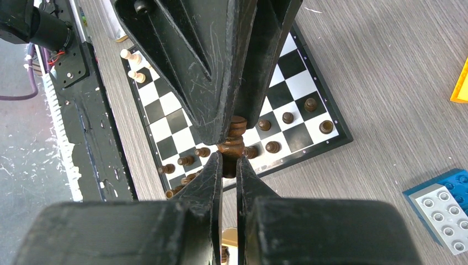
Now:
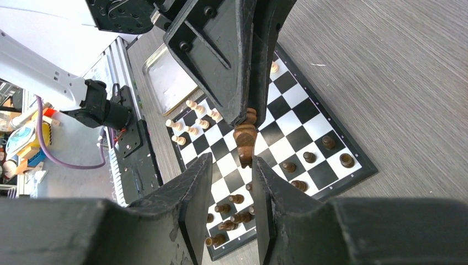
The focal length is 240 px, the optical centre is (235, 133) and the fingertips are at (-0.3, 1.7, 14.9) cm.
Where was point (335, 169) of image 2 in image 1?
[311, 133]
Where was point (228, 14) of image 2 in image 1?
out of view
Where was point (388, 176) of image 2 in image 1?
[360, 145]
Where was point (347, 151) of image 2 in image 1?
[328, 117]
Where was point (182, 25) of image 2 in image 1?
out of view
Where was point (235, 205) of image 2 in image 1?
[200, 158]
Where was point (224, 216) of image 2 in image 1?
[186, 168]
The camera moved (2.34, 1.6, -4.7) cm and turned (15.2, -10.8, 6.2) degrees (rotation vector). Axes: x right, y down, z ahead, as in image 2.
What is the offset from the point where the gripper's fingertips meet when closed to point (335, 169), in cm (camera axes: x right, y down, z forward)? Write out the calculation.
In image 1: (311, 133)
Lens distortion: small
Without the rotation = (311, 133) rotated by (-15.2, 10.8, -6.2) degrees = (372, 189)
Disparity in x = 372 − 335 = 37 px
Pixels from centre = 372 − 235 = 137 px
Depth = (focal length × move right − pixels from centre × move ahead) / disparity = (240 × 2.34 − 137 × (-4.7)) / 37 = (561.6 − (-643.9)) / 37 = 1205.5 / 37 = 32.6 cm
Right of the camera = (x − centre x) × depth / focal length = (335 − 235) × 32.6 / 240 = 13.6 cm
Down from the camera = (y − centre y) × depth / focal length = (169 − 133) × 32.6 / 240 = 4.9 cm
Offset = (right, down, depth) − fingertips = (13.6, 4.9, 32.6) − (-0.3, 1.7, 14.9) = (13.9, 3.2, 17.7) cm
Would closing now pinch that exact spot? no
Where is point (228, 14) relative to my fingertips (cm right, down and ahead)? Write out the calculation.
In image 1: out of view, so can't triangulate
Estimated depth ≈ 16.0 cm
Right of the camera = (x − centre x) × depth / focal length = (228 − 235) × 16.0 / 240 = -0.5 cm
Down from the camera = (y − centre y) × depth / focal length = (14 − 133) × 16.0 / 240 = -7.9 cm
Offset = (right, down, depth) − fingertips = (-0.5, -7.9, 16.0) − (-0.3, 1.7, 14.9) = (-0.2, -9.6, 1.1) cm
Would closing now pinch that exact spot? no
